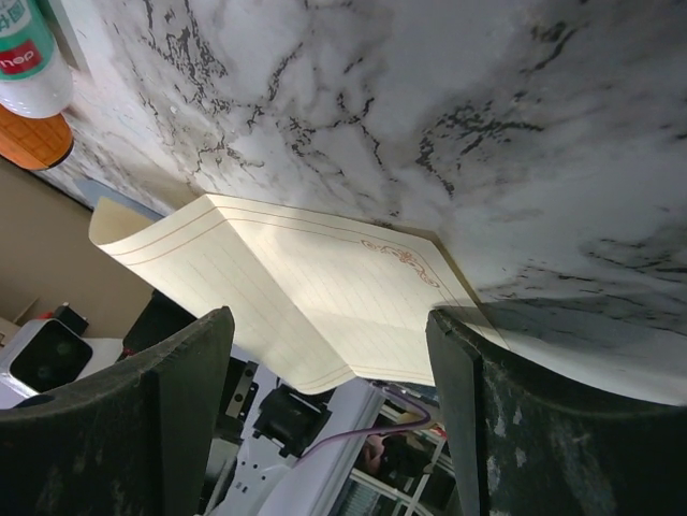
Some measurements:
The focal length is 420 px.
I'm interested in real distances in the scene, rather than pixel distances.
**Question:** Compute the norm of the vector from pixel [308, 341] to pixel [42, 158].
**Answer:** Approximately 159 millimetres

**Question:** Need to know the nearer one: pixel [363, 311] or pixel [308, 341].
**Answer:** Pixel [363, 311]

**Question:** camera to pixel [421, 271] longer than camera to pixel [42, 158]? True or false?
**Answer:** False

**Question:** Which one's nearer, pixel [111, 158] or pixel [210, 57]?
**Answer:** Pixel [210, 57]

